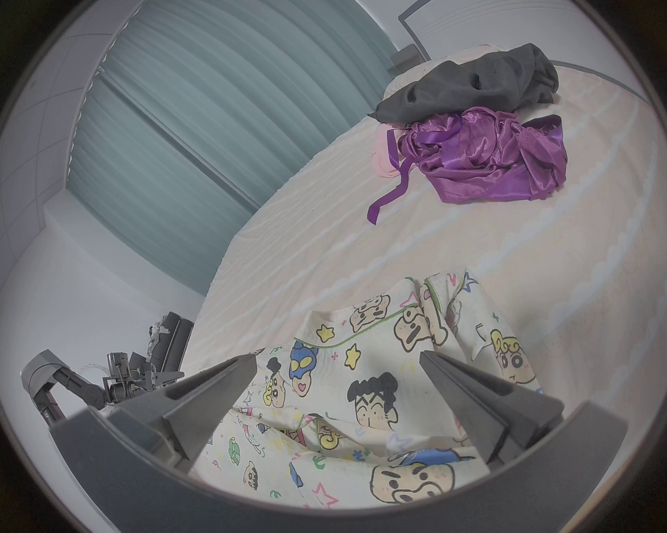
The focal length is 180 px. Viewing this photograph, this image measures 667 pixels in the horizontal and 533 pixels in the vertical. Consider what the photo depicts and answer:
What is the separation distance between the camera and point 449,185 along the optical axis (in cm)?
20.0

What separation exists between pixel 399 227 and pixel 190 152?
175.9 centimetres

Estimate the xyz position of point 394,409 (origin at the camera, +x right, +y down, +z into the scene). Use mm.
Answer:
(42, 97, 98)

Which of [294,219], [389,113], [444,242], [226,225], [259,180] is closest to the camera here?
[444,242]

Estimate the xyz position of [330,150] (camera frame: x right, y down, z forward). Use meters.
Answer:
(-0.011, -0.618, 0.852)

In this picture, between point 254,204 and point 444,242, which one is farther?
point 254,204

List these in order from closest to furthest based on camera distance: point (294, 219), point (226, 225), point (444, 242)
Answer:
1. point (444, 242)
2. point (294, 219)
3. point (226, 225)

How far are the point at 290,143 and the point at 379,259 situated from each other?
4.540 ft

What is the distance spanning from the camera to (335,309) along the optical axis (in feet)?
0.742

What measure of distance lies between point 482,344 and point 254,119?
161.7 centimetres

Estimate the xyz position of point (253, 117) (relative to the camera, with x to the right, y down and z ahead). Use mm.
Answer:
(-582, -1093, 1017)

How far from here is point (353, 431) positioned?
129mm

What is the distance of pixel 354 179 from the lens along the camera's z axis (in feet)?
1.381

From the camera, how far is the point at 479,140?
15.9 cm

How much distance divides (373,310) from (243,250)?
80.4 cm

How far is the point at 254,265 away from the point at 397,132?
528 millimetres

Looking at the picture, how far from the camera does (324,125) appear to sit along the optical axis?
112.4 cm

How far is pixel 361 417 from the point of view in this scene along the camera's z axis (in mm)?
110

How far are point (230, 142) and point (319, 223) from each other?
135.0 centimetres

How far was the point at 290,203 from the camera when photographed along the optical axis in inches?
27.57

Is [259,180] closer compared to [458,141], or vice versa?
[458,141]

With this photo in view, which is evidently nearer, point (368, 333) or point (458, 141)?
point (368, 333)

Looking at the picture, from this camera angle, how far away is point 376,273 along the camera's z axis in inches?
8.53
